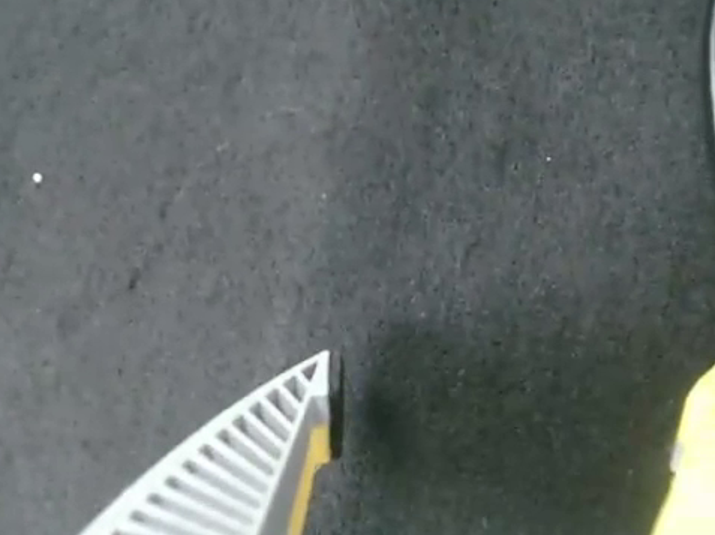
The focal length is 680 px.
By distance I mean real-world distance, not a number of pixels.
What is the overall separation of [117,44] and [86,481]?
9.9cm

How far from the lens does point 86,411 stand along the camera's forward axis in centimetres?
15.6

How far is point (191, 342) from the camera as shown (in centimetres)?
15.2

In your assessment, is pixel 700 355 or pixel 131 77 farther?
pixel 131 77

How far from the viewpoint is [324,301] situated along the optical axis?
5.79 inches

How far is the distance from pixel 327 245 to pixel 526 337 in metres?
0.046

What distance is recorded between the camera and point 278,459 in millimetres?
101

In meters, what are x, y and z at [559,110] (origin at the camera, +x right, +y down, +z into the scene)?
(0.042, -0.032, 0.140)

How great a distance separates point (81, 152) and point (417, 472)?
10.3cm

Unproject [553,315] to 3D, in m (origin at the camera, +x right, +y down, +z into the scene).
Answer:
(0.040, 0.010, 0.140)

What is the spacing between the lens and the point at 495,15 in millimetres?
142

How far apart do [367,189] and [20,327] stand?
0.086 meters

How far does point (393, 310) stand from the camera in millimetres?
145

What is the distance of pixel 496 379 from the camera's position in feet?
0.464

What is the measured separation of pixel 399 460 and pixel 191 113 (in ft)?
0.290

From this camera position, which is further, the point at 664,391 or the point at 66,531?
the point at 66,531

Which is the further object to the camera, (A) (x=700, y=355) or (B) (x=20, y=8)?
(B) (x=20, y=8)

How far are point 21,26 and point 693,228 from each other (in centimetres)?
15.4

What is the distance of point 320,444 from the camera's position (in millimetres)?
113

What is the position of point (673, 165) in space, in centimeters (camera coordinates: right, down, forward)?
(6.3, -2.0, 13.6)

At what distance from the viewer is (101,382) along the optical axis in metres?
0.155
